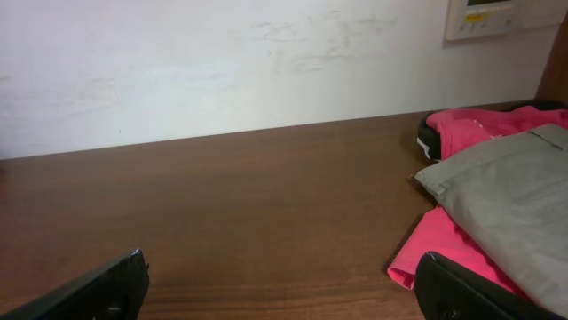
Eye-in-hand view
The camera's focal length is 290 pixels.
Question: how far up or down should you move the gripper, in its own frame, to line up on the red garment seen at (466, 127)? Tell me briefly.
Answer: You'd move 2.4 inches down.

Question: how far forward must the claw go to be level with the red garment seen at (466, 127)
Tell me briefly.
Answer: Close to 13.1 inches.

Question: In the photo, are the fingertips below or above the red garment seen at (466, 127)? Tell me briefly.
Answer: In the photo, the fingertips are below the red garment seen at (466, 127).

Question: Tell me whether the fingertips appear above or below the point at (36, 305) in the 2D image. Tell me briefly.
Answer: In the 2D image, the fingertips are above the point at (36, 305).

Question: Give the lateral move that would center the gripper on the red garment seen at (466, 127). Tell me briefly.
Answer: About 10.6 inches to the right, I think.

